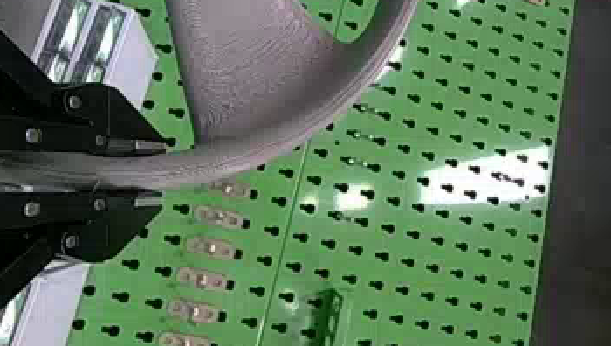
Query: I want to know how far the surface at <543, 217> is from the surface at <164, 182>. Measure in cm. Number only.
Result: 78.6
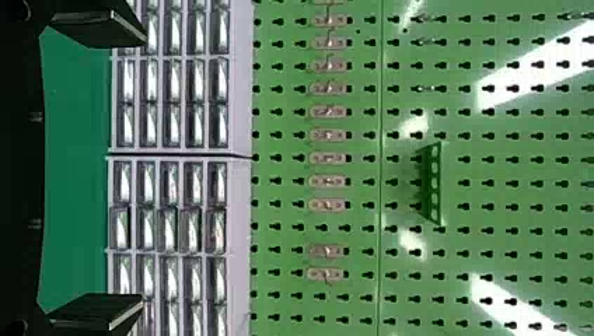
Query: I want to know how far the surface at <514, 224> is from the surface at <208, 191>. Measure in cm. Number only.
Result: 61.6
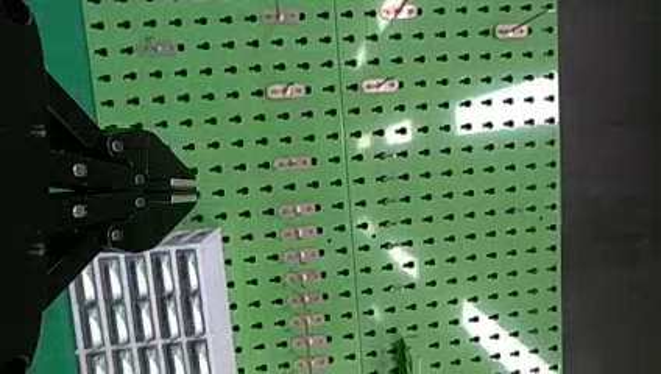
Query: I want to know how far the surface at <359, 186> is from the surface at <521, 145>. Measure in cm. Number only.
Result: 38.1
